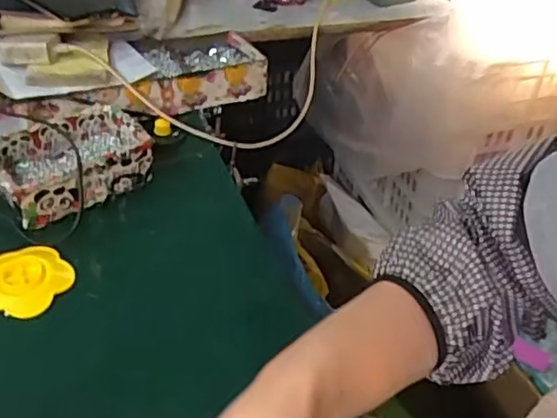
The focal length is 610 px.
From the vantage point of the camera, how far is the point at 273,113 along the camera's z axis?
1.35 metres

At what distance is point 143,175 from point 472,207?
362 millimetres

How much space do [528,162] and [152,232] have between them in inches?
13.97

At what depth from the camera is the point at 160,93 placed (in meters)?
0.72

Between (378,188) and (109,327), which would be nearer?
(109,327)

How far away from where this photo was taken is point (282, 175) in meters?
1.32

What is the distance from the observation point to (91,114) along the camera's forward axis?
2.164 ft

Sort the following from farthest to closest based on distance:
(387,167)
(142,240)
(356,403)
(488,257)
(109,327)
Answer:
(387,167)
(142,240)
(109,327)
(488,257)
(356,403)

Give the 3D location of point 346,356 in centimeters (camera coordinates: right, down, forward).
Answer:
(3.4, 7.5, 31.3)

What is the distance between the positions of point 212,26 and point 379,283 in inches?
23.67

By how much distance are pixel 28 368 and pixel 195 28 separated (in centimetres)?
55.1

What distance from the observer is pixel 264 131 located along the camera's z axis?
1.40 m

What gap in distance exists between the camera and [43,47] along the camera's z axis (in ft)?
2.26

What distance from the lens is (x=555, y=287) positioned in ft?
1.11

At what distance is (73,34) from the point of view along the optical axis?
734 millimetres

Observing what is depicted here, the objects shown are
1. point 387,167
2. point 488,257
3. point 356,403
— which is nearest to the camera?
point 356,403

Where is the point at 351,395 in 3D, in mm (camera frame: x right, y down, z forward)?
(39, 98, 323)

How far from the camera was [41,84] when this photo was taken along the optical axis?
676mm

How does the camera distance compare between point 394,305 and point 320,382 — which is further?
point 394,305

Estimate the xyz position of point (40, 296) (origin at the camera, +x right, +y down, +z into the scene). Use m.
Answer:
(-0.203, 0.075, 0.518)

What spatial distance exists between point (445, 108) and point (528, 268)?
55.0 cm

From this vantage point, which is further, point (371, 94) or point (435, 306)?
point (371, 94)

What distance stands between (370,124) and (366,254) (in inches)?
10.02
